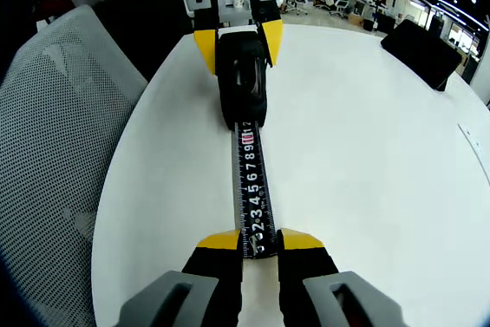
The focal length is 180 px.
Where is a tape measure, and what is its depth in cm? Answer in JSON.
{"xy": [258, 232], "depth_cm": 11.1}
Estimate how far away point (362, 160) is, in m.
0.16
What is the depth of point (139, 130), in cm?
19.6
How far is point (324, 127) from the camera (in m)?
0.19
